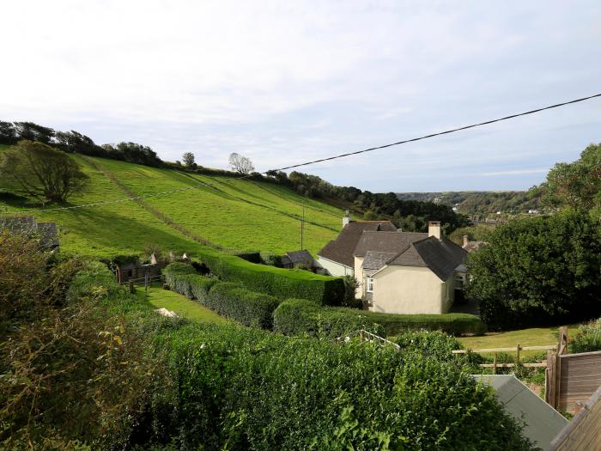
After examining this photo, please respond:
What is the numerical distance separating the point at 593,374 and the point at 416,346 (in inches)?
220

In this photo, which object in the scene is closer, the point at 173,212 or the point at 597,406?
the point at 597,406

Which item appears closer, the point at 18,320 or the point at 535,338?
the point at 18,320

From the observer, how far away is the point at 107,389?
3.96 m

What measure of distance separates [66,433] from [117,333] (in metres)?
1.41

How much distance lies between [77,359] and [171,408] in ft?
11.5

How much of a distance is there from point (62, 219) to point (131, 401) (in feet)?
156

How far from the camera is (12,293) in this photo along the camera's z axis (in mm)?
4203

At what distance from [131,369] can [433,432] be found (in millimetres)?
4132

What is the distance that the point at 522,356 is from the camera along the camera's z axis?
13.6 metres

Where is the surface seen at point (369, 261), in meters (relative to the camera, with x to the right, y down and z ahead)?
(6.10, 3.18, 30.25)

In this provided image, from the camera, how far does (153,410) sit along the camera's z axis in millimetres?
6527

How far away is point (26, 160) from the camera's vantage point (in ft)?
141

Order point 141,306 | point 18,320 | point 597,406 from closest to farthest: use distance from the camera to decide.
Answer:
point 597,406
point 18,320
point 141,306

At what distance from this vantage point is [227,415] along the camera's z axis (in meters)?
5.96

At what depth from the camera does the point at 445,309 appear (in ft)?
83.1

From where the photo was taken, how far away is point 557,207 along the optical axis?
36938mm

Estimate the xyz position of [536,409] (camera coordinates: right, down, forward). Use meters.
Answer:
(4.45, 3.47, 6.47)

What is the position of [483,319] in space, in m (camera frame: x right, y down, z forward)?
(11.10, 5.72, 20.77)

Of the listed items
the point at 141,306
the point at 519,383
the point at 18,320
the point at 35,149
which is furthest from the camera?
the point at 35,149

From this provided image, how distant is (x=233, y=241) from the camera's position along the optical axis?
1843 inches

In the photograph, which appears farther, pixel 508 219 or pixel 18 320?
pixel 508 219

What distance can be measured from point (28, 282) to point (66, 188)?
168 feet
